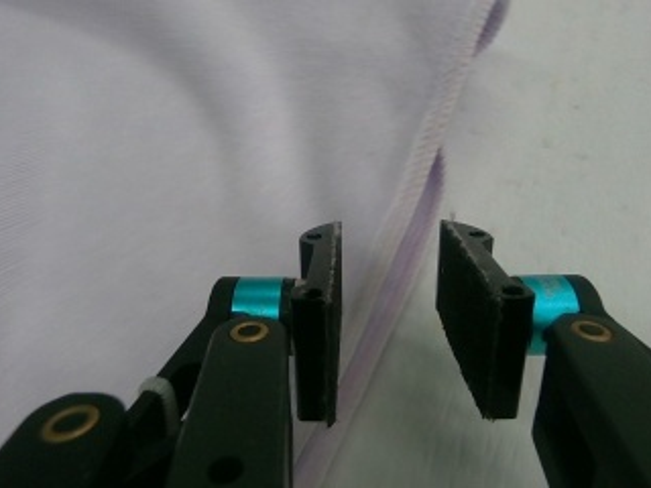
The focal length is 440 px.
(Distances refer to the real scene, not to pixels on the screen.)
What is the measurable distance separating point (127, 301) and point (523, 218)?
0.396ft

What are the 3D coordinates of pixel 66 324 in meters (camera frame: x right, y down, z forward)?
(-0.075, 0.023, 0.131)

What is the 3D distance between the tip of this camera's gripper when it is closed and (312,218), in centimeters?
3.7

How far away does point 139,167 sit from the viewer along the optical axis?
0.533ft

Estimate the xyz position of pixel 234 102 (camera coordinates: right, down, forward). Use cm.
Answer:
(-3.5, -5.6, 17.5)

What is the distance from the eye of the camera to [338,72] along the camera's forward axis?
17.7cm

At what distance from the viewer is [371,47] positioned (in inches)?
7.20

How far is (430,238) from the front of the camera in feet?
0.428

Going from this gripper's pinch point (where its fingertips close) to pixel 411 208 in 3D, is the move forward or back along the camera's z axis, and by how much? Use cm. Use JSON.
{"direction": "forward", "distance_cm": 2.5}

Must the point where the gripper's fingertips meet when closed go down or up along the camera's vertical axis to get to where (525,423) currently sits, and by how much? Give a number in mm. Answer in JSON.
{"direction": "down", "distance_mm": 36}

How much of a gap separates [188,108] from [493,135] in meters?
0.116

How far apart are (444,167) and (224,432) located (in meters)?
0.116

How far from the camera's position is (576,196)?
0.433 feet

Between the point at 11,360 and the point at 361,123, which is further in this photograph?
the point at 361,123

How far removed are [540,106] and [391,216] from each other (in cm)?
7.1

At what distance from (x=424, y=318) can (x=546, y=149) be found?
0.074 metres

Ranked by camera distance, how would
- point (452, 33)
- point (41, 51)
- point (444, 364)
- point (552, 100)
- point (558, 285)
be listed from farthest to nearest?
point (41, 51) > point (452, 33) > point (552, 100) > point (444, 364) > point (558, 285)

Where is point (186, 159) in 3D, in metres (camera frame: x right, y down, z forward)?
(-0.050, -0.030, 0.161)

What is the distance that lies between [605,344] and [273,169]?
115 millimetres

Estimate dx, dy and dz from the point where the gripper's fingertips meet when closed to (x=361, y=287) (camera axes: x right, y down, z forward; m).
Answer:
(-0.004, 0.006, 0.013)

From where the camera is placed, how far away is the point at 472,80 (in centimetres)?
16.5

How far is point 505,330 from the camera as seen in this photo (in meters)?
0.070

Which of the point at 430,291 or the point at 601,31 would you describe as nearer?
the point at 430,291

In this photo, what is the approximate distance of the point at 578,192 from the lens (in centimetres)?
13.3

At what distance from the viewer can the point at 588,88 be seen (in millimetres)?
155

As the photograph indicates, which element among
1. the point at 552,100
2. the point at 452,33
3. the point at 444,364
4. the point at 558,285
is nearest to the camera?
the point at 558,285
